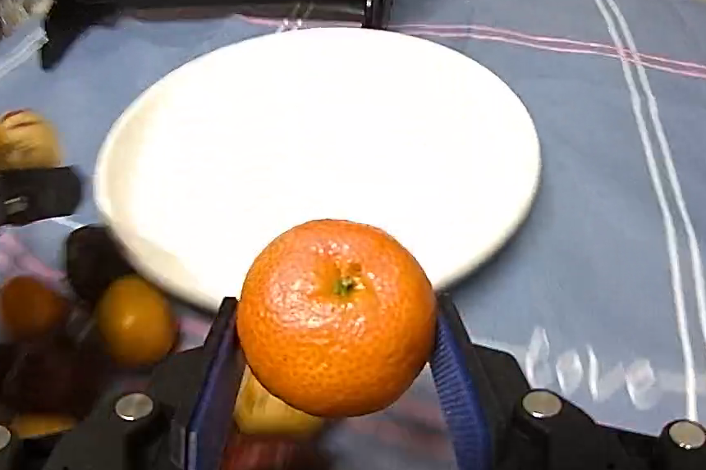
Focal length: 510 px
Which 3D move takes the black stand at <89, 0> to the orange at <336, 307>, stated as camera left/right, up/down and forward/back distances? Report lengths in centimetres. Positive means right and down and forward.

[27.8, 22.7, -38.7]

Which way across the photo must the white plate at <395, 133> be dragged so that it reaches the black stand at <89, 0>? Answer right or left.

left

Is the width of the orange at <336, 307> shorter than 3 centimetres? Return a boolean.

false

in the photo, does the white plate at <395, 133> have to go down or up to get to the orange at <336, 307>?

down

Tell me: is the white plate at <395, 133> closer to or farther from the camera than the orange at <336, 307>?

farther

